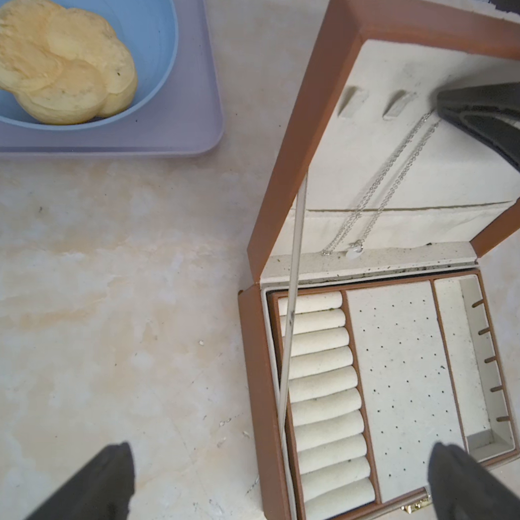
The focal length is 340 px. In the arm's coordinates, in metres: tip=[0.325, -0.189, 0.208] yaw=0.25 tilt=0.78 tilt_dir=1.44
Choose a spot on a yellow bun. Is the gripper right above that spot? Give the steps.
Yellow bun: at (56, 61)
Spot straight below the gripper: (186, 387)
Offset right in the image ≈ -0.110 m
Offset up in the image ≈ 0.218 m
Image right, in the arm's axes = (cos(yaw), sin(yaw)) = (cos(0.25), sin(0.25)) = (0.969, 0.247)
Image up, in the arm's axes = (-sin(yaw), cos(yaw)) = (-0.247, 0.969)
Move = offset right · image right + offset up · image up = -0.110 · (0.969, 0.247) + 0.218 · (-0.247, 0.969) = (-0.160, 0.184) m
Target = tip + move = (0.325, -0.189) + (-0.160, 0.184) = (0.165, -0.005) m
Distance to move = √((-0.160)² + 0.184²) = 0.244 m
Lined up (within 0.02 m)? 0.244 ≥ 0.02, so no
